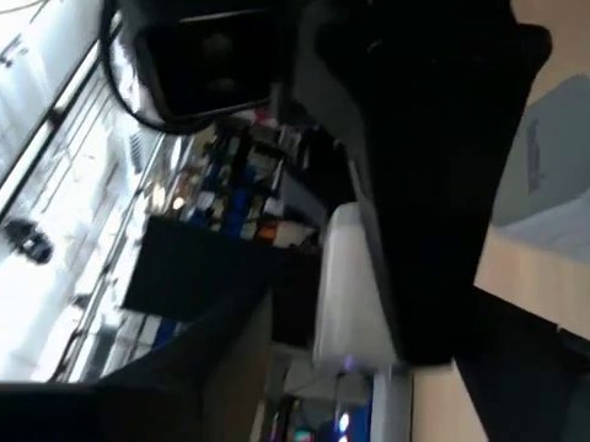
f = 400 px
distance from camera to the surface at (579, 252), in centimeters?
16.0cm
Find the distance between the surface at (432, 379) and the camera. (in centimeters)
41.8cm
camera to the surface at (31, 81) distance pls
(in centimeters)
320.9cm
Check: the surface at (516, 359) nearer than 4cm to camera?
no
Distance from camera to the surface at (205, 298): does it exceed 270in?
no
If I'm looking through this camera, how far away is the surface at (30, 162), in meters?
2.487m
